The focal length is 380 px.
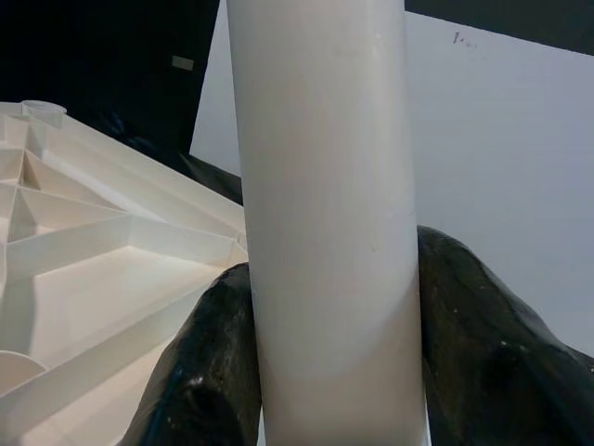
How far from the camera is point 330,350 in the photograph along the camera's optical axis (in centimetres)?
6.7

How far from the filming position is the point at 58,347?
201 mm

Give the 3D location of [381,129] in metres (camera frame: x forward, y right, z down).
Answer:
(0.066, 0.015, -0.016)

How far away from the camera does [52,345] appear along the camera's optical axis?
0.200 metres

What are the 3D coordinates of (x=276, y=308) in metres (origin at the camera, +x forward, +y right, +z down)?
(0.070, -0.004, 0.016)

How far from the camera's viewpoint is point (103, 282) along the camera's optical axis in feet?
0.865

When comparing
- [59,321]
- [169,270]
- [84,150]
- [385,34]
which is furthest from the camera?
[84,150]

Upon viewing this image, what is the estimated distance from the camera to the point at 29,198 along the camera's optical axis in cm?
30.9

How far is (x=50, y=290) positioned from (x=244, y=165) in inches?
9.06

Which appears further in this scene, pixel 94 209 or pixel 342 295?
pixel 94 209

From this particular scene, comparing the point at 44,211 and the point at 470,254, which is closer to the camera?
the point at 470,254

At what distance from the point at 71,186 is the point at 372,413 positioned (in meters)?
0.376

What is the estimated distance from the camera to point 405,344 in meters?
0.071

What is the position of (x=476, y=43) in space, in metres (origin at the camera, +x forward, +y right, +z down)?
(0.510, 0.243, -0.241)

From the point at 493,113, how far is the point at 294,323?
538mm

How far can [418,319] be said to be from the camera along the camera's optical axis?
0.073 metres

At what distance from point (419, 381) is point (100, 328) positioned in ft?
0.683

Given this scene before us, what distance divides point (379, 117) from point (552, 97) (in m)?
0.534

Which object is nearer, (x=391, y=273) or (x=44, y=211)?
(x=391, y=273)

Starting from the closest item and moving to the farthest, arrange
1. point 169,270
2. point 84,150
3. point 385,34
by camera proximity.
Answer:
point 385,34 → point 169,270 → point 84,150

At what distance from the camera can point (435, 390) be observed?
7.1cm

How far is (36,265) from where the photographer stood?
25.1 cm

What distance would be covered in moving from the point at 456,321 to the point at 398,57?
0.155ft
